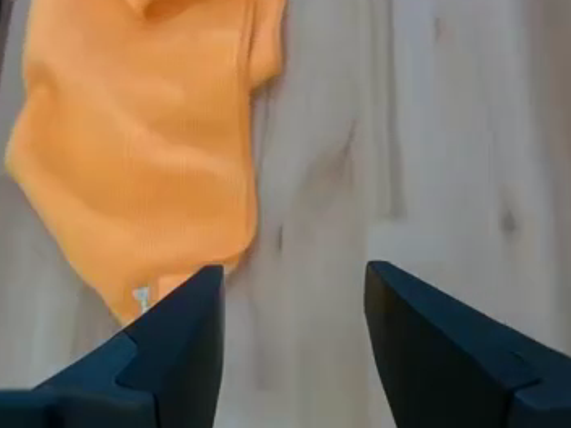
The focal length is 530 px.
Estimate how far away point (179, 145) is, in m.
0.284
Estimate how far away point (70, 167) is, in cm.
28.0
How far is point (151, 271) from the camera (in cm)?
26.1
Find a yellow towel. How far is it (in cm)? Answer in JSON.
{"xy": [153, 38], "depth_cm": 30.4}
